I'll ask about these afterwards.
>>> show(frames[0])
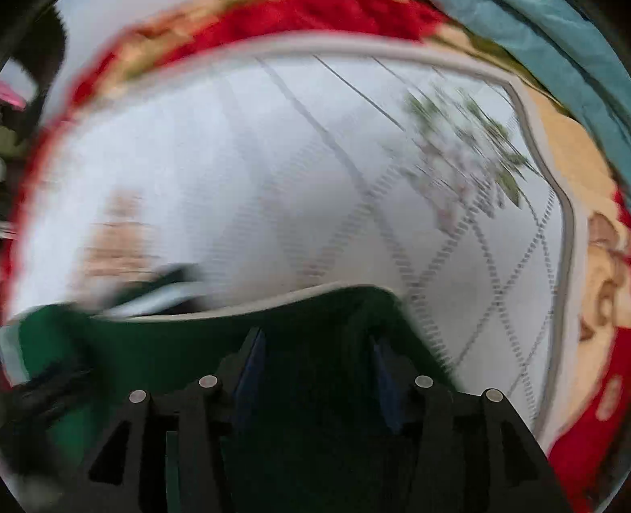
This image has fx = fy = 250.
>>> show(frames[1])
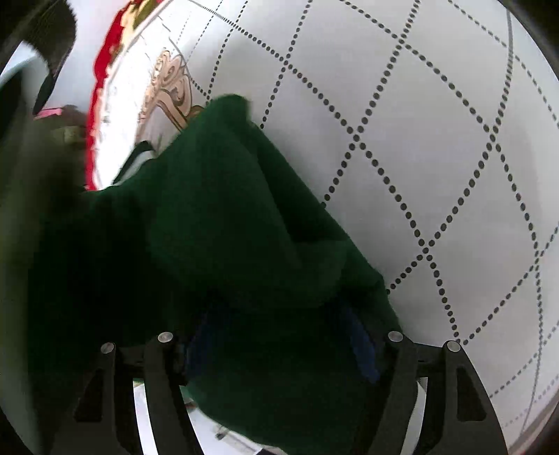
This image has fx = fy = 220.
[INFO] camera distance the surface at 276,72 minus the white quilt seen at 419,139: 3.2 cm.
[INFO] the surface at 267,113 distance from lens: 12.9 cm.
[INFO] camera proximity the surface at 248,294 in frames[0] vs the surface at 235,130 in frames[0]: The surface at 248,294 in frames[0].
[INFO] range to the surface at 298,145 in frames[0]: 19.8 cm.
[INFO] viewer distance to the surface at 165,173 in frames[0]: 20.2 cm.
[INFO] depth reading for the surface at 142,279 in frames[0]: 17.2 cm.
